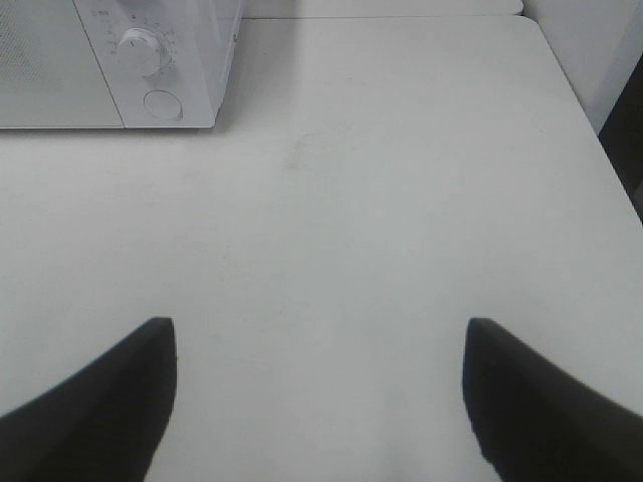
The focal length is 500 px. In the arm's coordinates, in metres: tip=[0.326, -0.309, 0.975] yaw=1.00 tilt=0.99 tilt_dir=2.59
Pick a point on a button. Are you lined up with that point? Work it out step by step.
Button: pixel (162, 103)
Spot straight below the gripper: below the image
Gap right in the image: about -0.153 m
Gap up in the image: about 0.339 m
Image right, in the arm's axes = (cos(yaw), sin(yaw)) = (cos(1.00), sin(1.00)) = (0.540, 0.841)
Image up, in the arm's axes = (-sin(yaw), cos(yaw)) = (-0.841, 0.540)
Move = gap right * image right + gap up * image up = -0.153 * (0.540, 0.841) + 0.339 * (-0.841, 0.540) = (-0.368, 0.054) m
Target = tip + move = (0.326, -0.309) + (-0.368, 0.054) = (-0.042, -0.255) m
Length of the move = sqrt((-0.368)^2 + 0.054^2) = 0.372 m
Lined up (within 0.02 m)? 0.372 >= 0.02, so no
